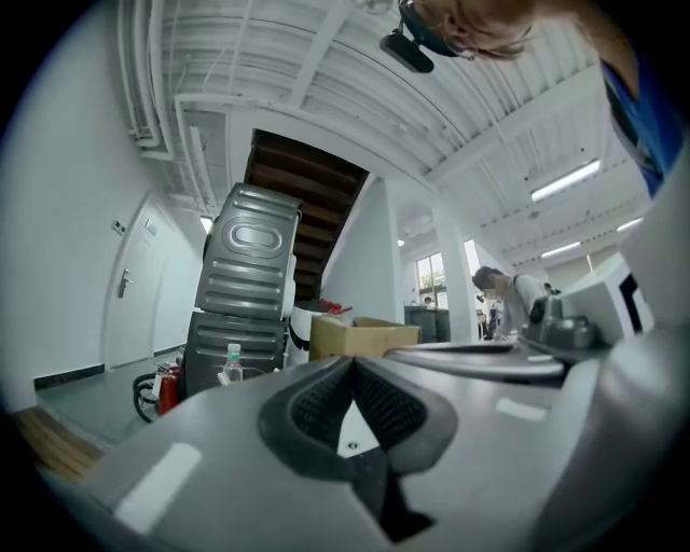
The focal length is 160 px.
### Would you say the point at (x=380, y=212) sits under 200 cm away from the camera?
yes

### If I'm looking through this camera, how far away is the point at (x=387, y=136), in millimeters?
Estimated at 1355 mm.

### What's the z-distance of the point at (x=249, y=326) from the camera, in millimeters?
Somewhere near 764 mm.

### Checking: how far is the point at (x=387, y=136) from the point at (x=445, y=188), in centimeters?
Approximately 112.7 cm.

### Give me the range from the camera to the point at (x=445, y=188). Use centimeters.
It's roughly 191.3 cm from the lens.

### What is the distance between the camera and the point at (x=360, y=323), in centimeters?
123.4 cm or so.

